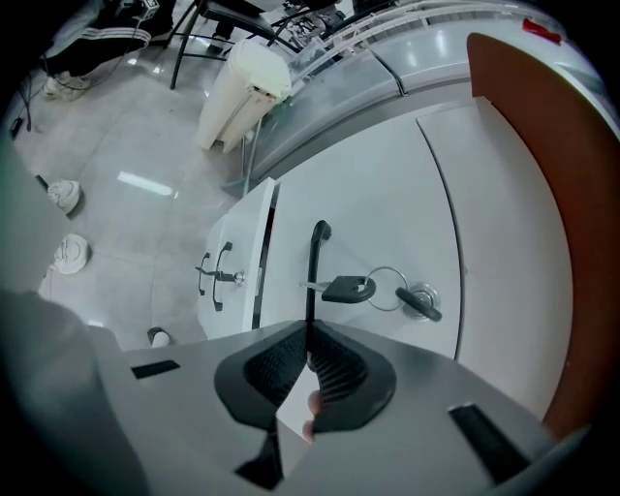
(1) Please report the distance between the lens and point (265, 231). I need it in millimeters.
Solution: Around 211 millimeters
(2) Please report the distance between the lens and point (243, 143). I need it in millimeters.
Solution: Around 625 millimeters
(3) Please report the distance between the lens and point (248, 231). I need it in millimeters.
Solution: Around 221 millimeters
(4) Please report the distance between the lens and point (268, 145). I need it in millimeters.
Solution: Around 518 millimeters
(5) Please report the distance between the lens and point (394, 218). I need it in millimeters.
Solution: Around 95 millimeters
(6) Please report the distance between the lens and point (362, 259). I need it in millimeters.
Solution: Around 107 millimeters
